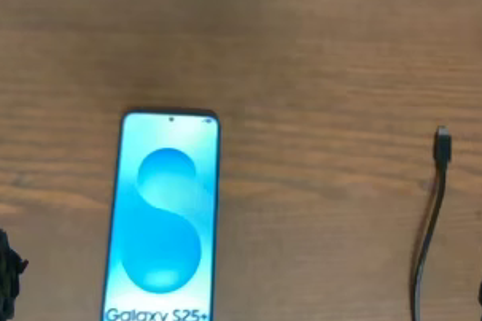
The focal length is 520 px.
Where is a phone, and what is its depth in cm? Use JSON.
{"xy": [158, 283], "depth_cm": 35.5}
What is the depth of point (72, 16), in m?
0.42
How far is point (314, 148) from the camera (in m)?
0.41
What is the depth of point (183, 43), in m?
0.43
